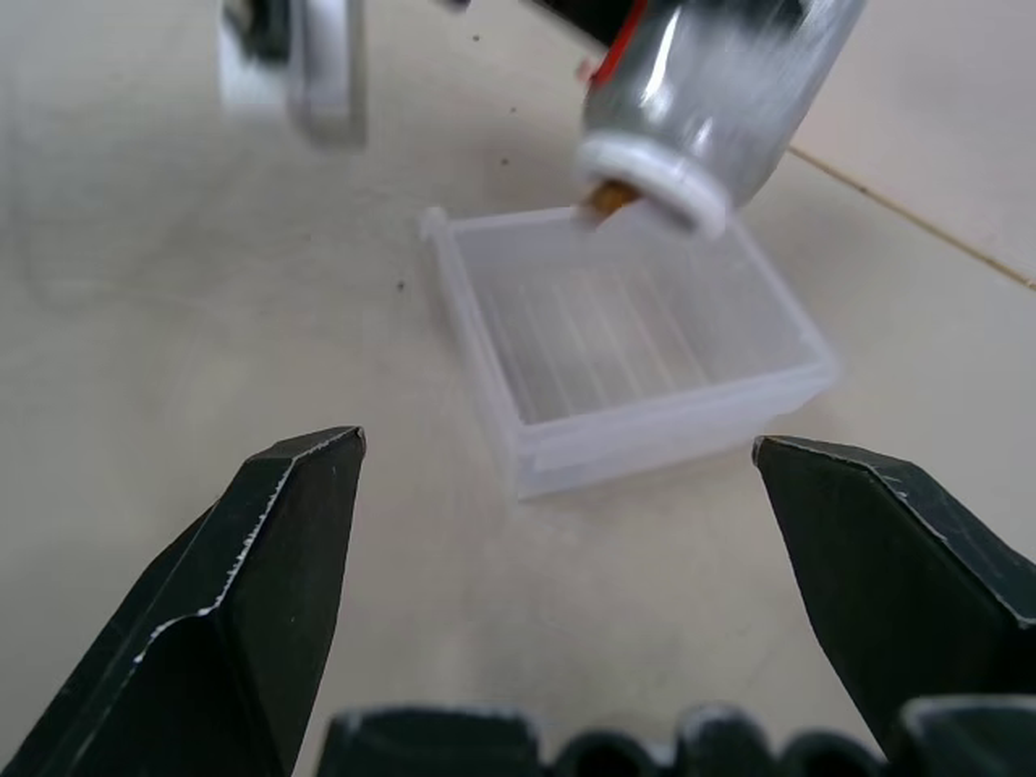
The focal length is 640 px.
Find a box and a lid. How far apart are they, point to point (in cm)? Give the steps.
Box: pixel (627, 347), depth ≈ 23.5 cm
Lid: pixel (664, 174), depth ≈ 13.8 cm
Difference across the image ≈ 3.3 cm
Depth difference = 23.5 - 13.8 = 9.7 cm
Straight-line distance = sqrt(difference across the image^2 + depth difference^2) = sqrt(3.3^2 + 9.7^2) = 10.2 cm
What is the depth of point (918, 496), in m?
0.071
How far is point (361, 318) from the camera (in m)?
0.228
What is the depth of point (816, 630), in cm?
8.7
